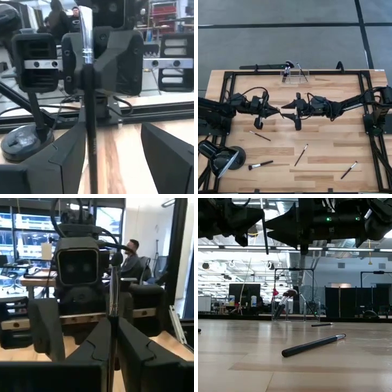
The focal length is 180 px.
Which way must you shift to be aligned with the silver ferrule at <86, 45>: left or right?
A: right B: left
B
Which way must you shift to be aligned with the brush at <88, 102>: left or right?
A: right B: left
B
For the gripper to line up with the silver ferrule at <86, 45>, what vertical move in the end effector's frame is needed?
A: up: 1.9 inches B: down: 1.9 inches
A
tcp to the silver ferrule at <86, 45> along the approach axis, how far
0.8 inches
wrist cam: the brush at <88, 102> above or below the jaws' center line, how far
Up: 0.5 inches
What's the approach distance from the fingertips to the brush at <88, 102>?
0.4 inches
